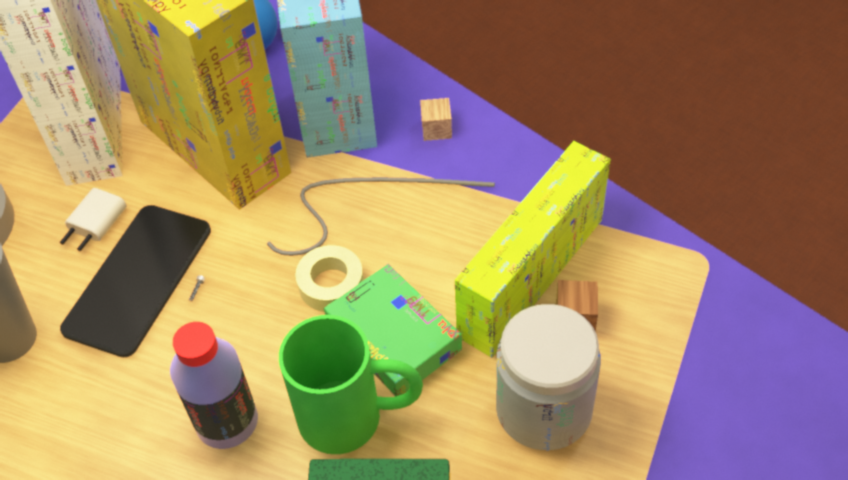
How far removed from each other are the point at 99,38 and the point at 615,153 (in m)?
1.089

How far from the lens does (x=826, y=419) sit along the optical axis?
2.745 ft

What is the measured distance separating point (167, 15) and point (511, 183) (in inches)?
13.57

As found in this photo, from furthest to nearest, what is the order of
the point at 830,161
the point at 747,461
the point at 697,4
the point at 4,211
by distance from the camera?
the point at 697,4, the point at 830,161, the point at 4,211, the point at 747,461

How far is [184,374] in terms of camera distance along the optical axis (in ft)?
2.530

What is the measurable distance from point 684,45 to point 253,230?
131.5cm

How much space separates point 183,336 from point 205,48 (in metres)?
0.230

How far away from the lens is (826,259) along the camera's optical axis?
174.4 cm

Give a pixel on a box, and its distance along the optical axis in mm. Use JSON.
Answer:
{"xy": [328, 74], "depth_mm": 943}

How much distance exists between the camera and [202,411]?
2.607 feet

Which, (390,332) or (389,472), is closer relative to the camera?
(389,472)

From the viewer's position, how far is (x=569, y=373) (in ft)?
2.482

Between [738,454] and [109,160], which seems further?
[109,160]

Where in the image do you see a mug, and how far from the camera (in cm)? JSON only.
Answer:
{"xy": [332, 364], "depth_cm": 85.0}

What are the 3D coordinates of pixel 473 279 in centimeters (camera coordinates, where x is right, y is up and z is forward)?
(3.8, -3.0, 82.8)

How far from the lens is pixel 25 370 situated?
35.25 inches

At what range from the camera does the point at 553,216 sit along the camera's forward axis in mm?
861

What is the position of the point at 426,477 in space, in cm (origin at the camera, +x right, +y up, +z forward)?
(0.2, -17.2, 77.8)

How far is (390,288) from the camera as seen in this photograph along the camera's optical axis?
89.6cm
